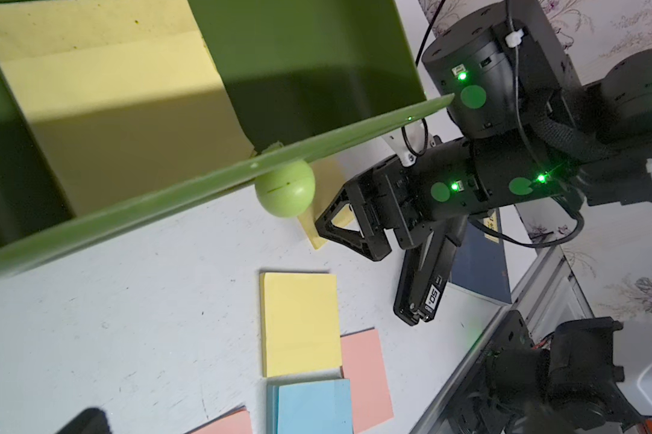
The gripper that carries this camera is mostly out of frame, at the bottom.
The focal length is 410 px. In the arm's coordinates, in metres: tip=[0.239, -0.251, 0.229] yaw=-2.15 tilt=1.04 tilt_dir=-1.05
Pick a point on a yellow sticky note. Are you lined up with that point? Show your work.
Yellow sticky note: pixel (297, 297)
Spot straight below the gripper: (114, 402)
Offset right in the image ≈ 0.134 m
Offset up in the image ≈ 0.075 m
Image right, in the arm's axes = (cos(yaw), sin(yaw)) = (cos(-2.15), sin(-2.15)) = (-0.547, -0.837)
Image up, in the arm's axes = (-sin(yaw), cos(yaw)) = (0.837, -0.547)
Move = offset right × image right + offset up × image up = 0.134 × (-0.547, -0.837) + 0.075 × (0.837, -0.547) = (-0.011, -0.153) m
Target = tip + move = (0.239, -0.251) + (-0.011, -0.153) = (0.228, -0.404) m
Distance to move = √((-0.011)² + (-0.153)²) = 0.153 m
Lined up (within 0.02 m)? 0.153 ≥ 0.02, so no
